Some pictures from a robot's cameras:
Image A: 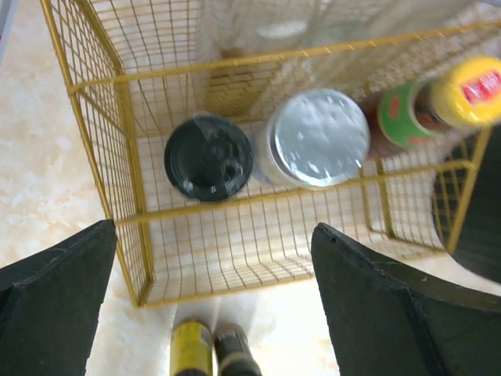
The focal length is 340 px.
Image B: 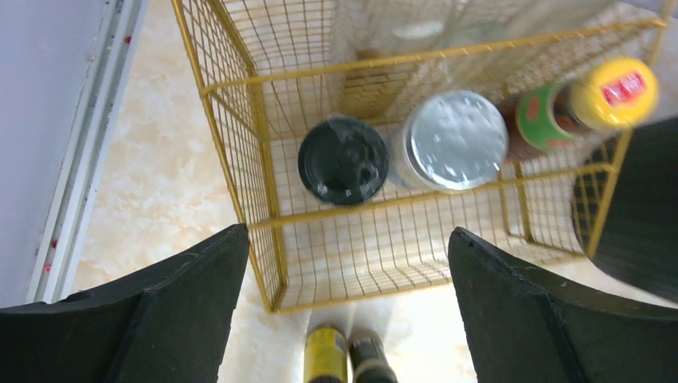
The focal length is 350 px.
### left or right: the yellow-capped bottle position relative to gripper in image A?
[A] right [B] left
A

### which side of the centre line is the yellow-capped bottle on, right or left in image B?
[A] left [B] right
B

